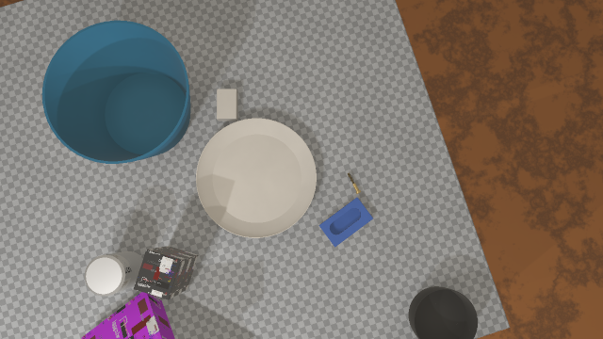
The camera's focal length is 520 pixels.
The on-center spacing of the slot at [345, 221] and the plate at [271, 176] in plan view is 18.1 centimeters.
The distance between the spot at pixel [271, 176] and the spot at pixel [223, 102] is 16.5 centimeters.
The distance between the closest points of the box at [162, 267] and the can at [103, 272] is 2.3 centimeters.
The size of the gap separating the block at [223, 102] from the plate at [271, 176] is 0.7 centimeters.
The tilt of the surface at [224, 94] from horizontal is 0°.
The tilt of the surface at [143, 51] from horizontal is 79°.
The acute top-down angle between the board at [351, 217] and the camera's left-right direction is 36°.
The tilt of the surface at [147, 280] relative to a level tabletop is 0°.
